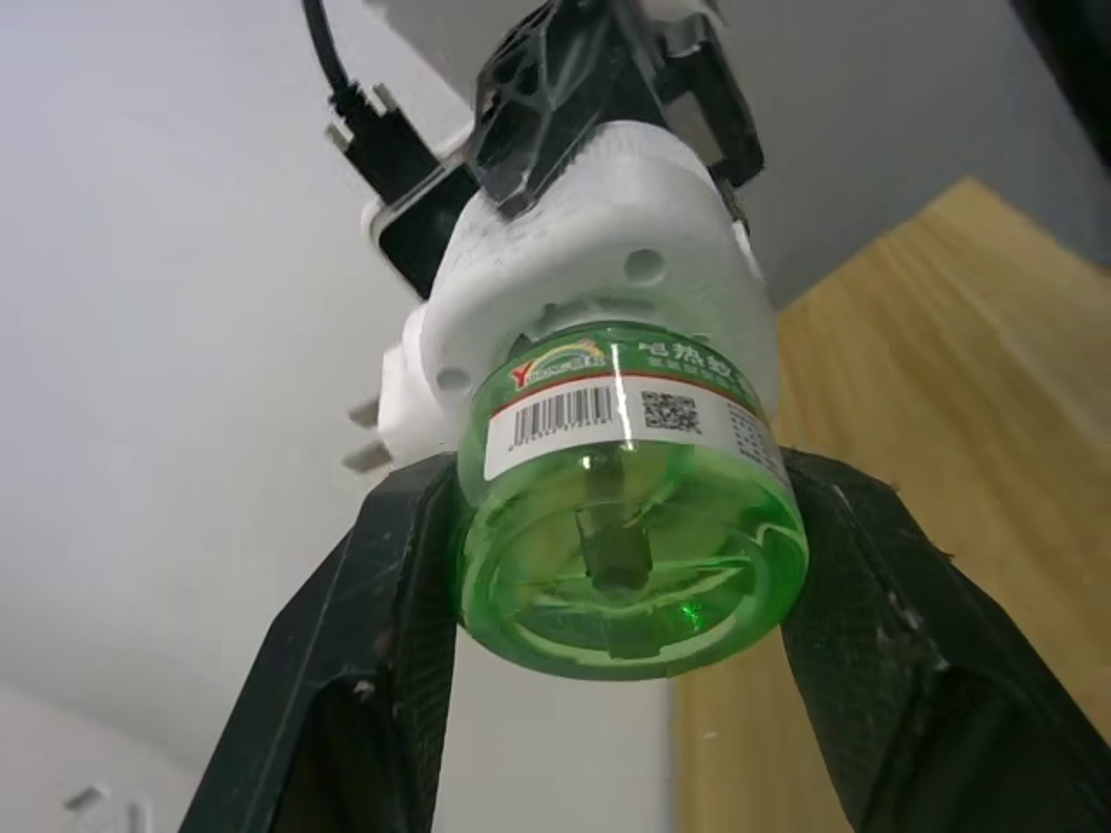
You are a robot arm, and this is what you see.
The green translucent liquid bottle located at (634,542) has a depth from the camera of 74 millimeters.
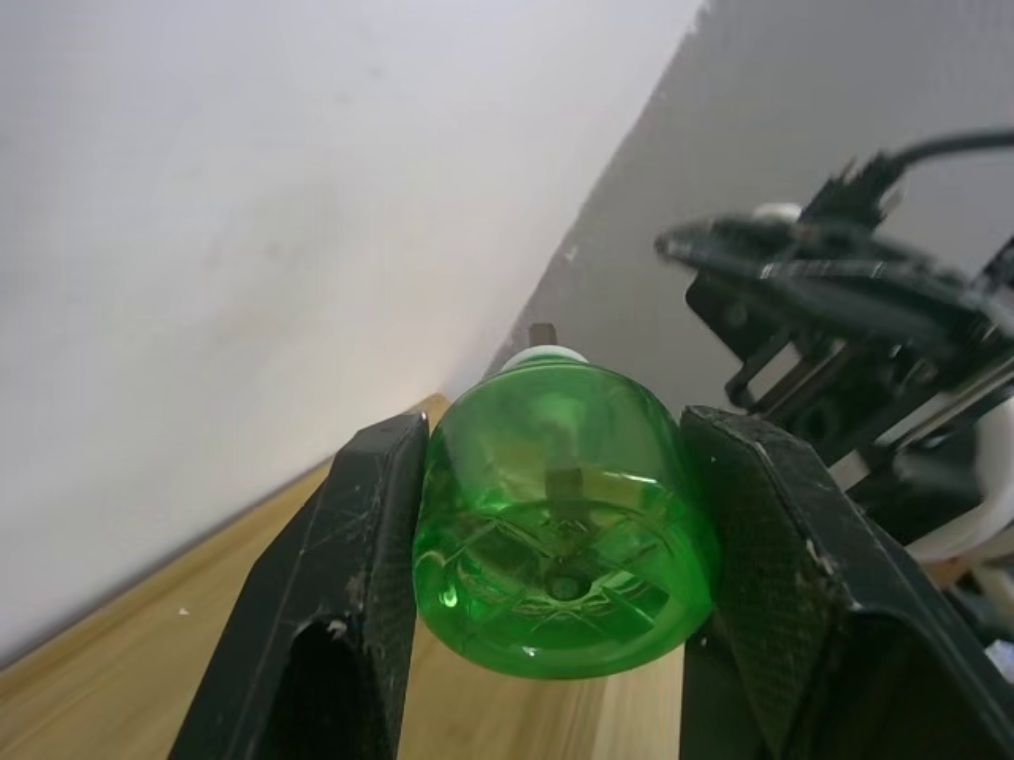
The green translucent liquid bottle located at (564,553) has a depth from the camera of 82 millimeters.
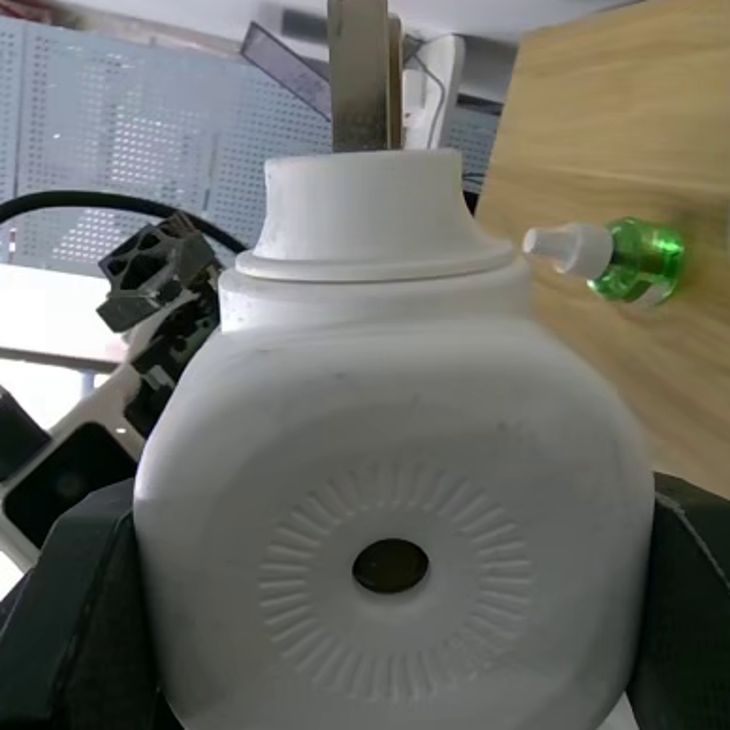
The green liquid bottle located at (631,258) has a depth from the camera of 390 millimeters.
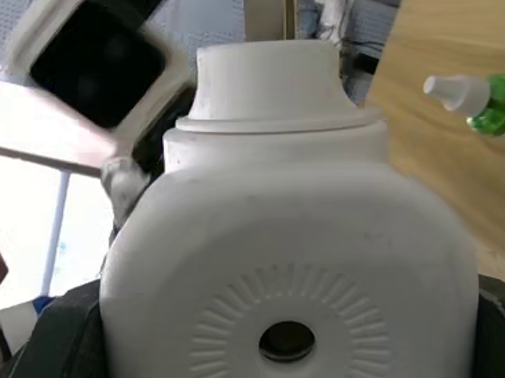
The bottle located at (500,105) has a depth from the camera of 383 millimeters.
